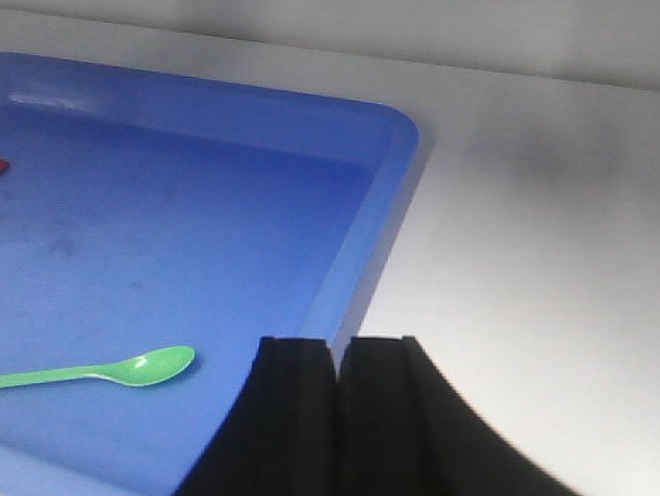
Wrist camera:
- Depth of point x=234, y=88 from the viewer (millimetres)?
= 381
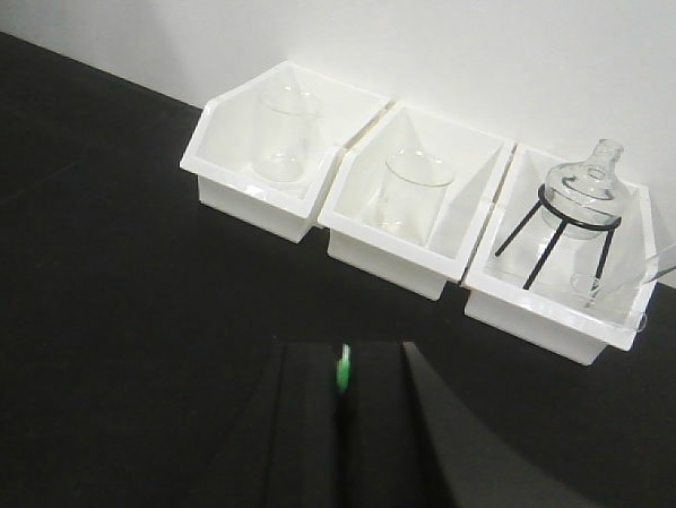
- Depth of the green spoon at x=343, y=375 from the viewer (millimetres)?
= 113
